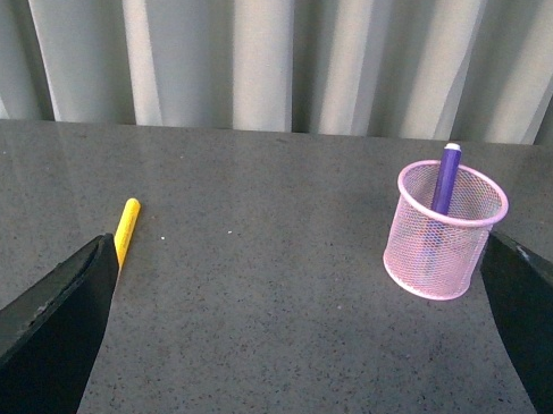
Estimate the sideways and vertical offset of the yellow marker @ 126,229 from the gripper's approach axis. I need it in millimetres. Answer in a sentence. The sideways and vertical offset from the gripper's axis to the yellow marker @ 126,229 is 136 mm to the left and 223 mm down.
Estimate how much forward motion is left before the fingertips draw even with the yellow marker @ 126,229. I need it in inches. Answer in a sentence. The remaining forward travel before the fingers are even with the yellow marker @ 126,229 is 11 in.
